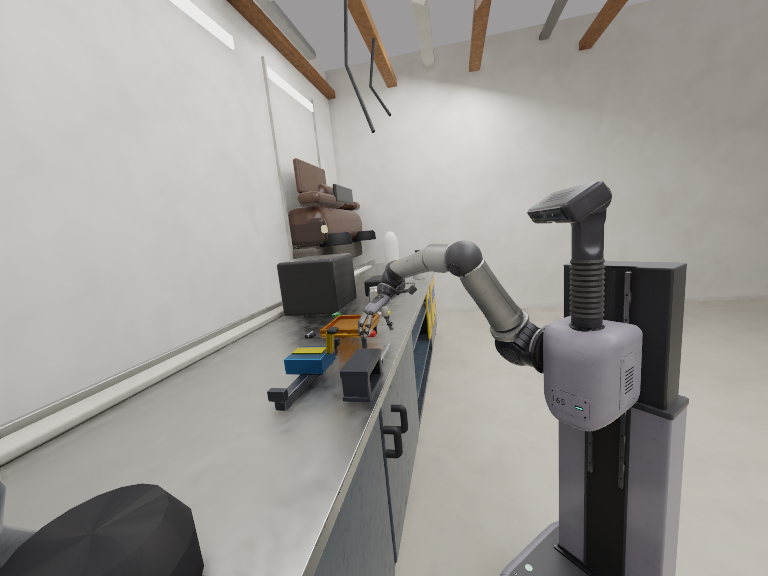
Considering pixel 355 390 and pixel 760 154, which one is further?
pixel 760 154

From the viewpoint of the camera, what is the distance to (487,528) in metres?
1.389

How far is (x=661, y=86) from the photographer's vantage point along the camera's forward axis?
3.882 meters

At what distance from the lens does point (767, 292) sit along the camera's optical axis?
405.0 cm

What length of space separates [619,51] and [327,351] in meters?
5.197

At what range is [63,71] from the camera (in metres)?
1.474

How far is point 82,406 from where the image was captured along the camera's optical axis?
810 mm

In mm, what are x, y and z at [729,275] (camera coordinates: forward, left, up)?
(4099, -4352, 157)

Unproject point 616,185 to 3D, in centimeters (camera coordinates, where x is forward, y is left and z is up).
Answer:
(416.9, -297.8, 131.3)

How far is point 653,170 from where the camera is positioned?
405.7cm

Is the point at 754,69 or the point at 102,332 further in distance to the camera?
the point at 754,69

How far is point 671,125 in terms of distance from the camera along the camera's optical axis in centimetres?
393.3

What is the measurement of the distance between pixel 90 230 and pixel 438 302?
4084 millimetres

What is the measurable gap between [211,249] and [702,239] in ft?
18.132

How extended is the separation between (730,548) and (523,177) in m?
4.044

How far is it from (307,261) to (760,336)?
414.5 centimetres

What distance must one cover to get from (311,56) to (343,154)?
1.577m

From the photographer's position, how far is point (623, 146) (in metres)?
4.074

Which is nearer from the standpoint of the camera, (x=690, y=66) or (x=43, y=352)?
(x=43, y=352)

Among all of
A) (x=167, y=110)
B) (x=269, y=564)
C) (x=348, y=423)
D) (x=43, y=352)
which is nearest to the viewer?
(x=269, y=564)

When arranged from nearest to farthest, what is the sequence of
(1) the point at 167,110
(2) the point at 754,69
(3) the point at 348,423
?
(3) the point at 348,423
(1) the point at 167,110
(2) the point at 754,69

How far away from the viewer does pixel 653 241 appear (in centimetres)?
420.1

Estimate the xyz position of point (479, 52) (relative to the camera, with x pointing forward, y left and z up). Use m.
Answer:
(3.797, -1.114, 2.748)
